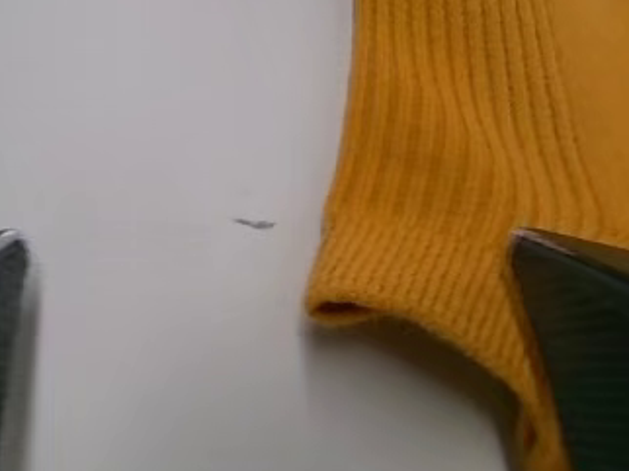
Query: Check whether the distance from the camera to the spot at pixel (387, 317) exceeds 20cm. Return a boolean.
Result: false
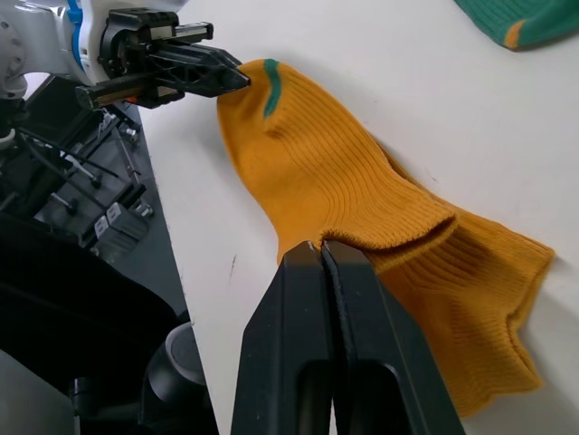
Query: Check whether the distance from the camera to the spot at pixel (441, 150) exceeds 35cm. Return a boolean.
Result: false
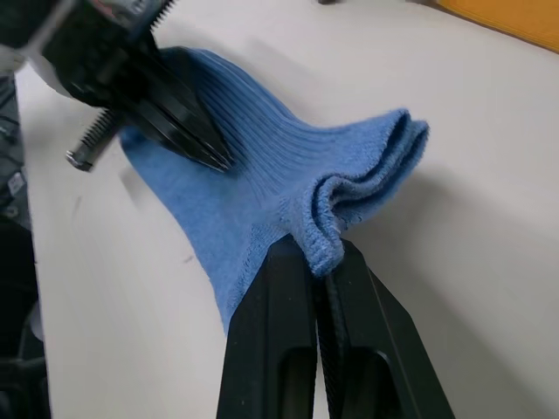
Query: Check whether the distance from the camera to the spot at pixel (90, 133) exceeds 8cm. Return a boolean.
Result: true
